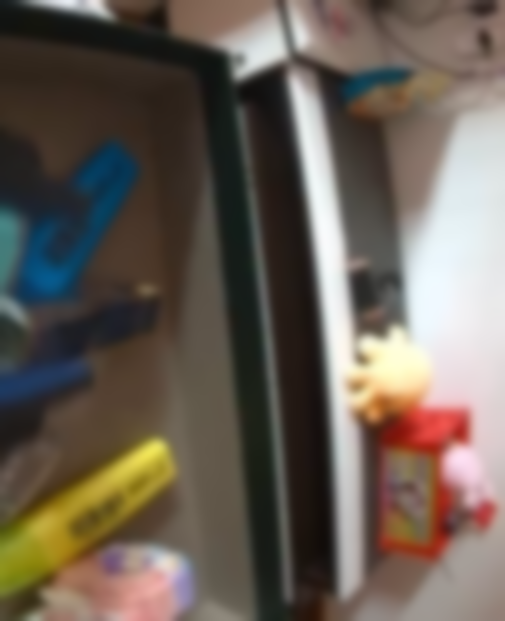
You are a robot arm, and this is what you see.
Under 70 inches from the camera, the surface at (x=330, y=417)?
Yes.
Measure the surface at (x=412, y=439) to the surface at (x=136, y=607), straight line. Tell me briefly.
About 38 inches apart.
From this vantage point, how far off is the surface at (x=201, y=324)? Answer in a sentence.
The depth is 8 inches.
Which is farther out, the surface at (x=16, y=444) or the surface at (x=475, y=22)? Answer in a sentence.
The farther one is the surface at (x=475, y=22).
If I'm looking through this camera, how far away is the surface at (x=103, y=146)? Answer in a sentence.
That's 7 inches.
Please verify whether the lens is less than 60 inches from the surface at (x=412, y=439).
Yes.
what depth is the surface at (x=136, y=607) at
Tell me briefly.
6 inches or so.
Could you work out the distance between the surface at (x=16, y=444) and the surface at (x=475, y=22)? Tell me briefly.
About 48 inches, straight-line.
